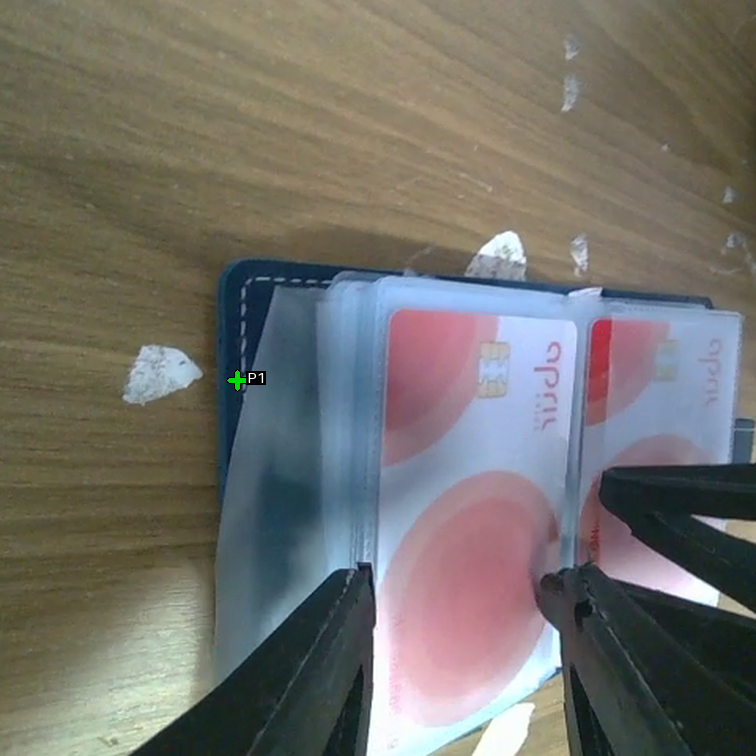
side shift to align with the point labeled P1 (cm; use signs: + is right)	-3.9
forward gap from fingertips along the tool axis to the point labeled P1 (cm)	2.3
